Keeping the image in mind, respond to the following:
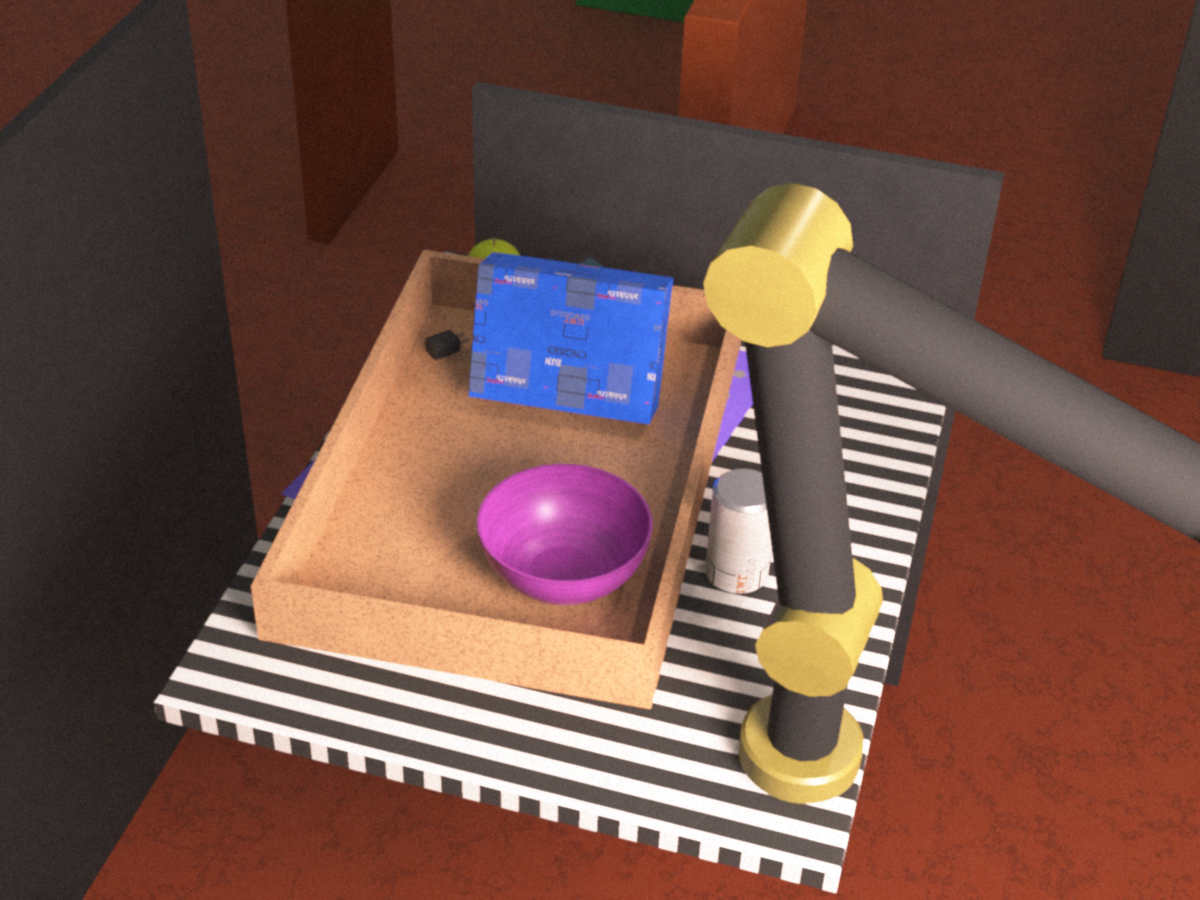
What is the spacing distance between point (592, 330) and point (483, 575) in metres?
0.318

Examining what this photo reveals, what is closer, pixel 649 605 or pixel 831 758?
pixel 831 758

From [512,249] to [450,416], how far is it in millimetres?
274

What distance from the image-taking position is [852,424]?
2049 mm

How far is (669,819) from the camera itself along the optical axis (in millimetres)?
1609

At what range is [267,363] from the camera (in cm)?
334.6

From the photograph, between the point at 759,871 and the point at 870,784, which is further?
the point at 870,784

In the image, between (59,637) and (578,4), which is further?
(578,4)

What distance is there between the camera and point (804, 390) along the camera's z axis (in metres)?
1.365

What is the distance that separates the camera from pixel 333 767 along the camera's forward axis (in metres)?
2.613

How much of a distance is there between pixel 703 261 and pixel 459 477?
1.911 ft

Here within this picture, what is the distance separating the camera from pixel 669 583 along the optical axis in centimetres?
173.5

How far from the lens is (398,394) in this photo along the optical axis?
2062 mm

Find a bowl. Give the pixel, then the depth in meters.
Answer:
(564, 532), 1.877 meters

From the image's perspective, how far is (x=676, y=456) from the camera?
199.2cm

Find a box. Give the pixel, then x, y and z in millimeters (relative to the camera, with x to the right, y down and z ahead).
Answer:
(569, 337), at (-34, -127, 1981)

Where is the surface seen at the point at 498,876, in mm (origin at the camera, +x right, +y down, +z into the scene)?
(-143, 599, 2474)

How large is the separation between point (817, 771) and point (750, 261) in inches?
21.57

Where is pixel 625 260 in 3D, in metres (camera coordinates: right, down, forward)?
(0.035, -0.259, 2.403)
